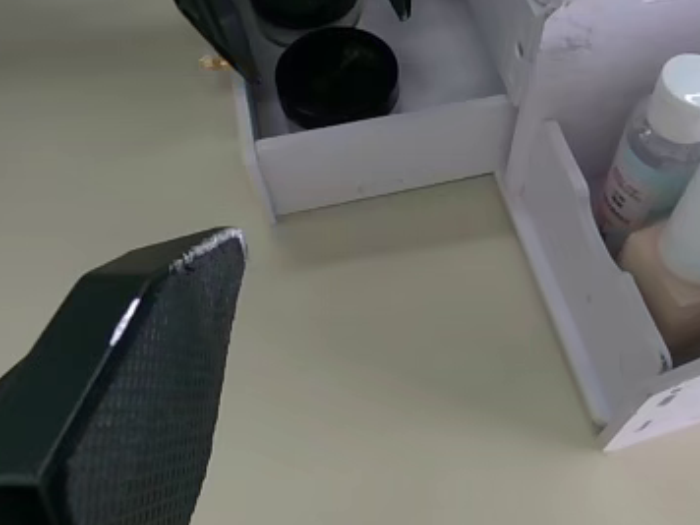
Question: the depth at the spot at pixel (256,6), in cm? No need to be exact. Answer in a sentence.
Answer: Its depth is about 36 cm.

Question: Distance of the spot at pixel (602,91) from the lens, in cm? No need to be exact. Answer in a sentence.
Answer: I'd estimate 28 cm.

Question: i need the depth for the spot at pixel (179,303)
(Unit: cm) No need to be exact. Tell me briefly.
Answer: About 8 cm.

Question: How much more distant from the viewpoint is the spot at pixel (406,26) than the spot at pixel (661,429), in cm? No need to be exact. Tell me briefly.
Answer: Something like 9 cm.

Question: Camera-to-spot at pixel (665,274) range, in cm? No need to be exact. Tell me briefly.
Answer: Roughly 25 cm.

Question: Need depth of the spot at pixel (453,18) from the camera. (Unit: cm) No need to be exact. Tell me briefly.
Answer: Close to 37 cm.

